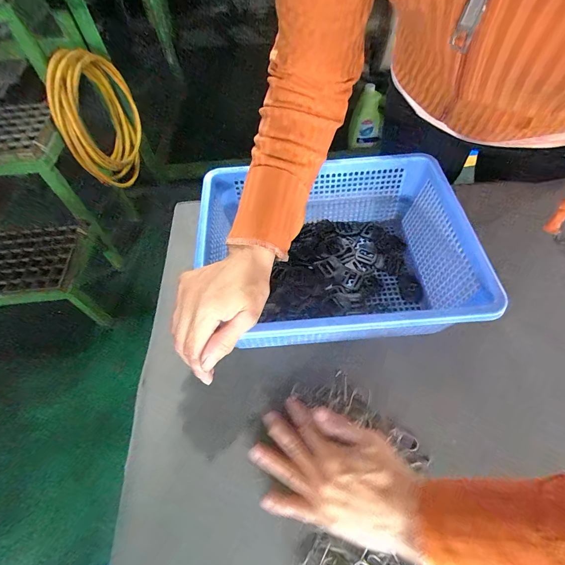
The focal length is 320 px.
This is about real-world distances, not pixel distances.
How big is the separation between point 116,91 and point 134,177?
0.30 metres

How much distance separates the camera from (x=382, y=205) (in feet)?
1.53

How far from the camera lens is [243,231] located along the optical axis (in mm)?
309

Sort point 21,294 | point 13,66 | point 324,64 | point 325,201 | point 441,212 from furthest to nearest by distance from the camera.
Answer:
point 13,66
point 21,294
point 325,201
point 441,212
point 324,64

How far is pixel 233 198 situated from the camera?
1.440 ft

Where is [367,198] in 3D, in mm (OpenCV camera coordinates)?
(123, -121, 459)

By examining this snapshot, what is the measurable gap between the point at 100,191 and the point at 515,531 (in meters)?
1.36

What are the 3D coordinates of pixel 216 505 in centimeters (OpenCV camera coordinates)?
(-6.3, 21.4, 30.6)

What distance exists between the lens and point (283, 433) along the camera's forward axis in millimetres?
318

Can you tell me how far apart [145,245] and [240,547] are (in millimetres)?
1370

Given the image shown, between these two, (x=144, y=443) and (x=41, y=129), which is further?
(x=41, y=129)

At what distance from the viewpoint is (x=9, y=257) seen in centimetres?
85.8

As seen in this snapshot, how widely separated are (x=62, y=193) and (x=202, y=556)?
1071 millimetres

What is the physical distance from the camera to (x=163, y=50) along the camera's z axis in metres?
2.03

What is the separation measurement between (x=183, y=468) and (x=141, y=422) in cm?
7.5

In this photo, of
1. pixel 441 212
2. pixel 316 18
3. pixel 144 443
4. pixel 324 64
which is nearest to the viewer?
pixel 316 18

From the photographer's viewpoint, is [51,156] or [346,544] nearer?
[346,544]

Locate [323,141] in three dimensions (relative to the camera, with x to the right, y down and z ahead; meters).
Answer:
(0.044, -0.151, 0.340)

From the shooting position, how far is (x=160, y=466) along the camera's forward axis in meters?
0.32

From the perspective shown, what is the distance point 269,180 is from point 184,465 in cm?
29.6

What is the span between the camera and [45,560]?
25.39 inches

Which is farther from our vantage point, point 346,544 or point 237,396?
point 237,396

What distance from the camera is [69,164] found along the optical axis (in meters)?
1.01
